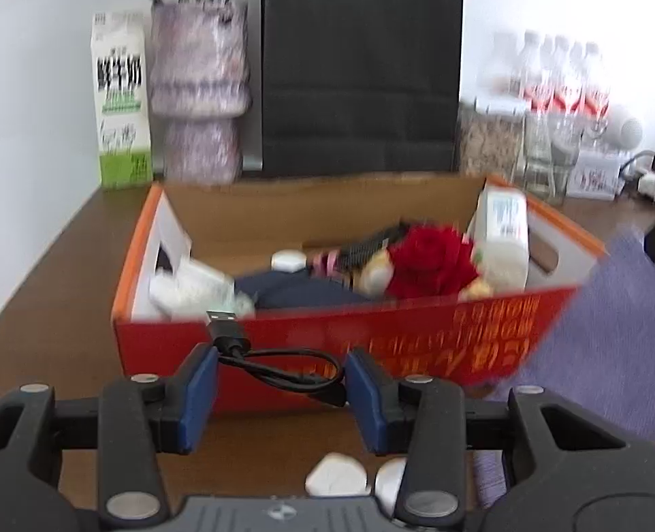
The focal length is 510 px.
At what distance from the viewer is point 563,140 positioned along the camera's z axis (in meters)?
0.674

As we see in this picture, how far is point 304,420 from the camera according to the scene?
11.36 inches

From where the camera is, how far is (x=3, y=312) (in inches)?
14.25

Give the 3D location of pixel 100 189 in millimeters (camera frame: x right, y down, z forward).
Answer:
(-305, -101, 633)

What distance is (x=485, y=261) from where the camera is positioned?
35.1 cm

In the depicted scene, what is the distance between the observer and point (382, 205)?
49.2 cm

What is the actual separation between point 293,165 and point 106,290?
31.9 cm

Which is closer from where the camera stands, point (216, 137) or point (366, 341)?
point (366, 341)

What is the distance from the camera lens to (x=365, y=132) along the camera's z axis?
0.643 meters

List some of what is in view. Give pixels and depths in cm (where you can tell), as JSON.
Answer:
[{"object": "black paper bag", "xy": [360, 56], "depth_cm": 60.3}, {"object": "white bottle", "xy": [502, 234], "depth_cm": 36.0}, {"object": "black USB cable", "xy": [281, 363]}, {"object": "milk carton", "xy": [120, 102], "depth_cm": 59.8}, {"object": "red flower", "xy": [432, 261], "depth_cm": 29.7}]

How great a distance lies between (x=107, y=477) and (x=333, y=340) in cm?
20.5

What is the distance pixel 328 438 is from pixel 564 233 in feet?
0.823

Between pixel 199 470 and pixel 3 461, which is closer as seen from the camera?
pixel 3 461

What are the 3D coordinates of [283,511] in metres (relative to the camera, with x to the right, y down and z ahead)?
(-0.005, 0.032, 0.060)

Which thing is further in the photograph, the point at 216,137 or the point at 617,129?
the point at 617,129

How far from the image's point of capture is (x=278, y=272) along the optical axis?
38.3 cm

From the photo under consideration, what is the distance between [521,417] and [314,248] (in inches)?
16.12

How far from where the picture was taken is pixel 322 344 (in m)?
0.266
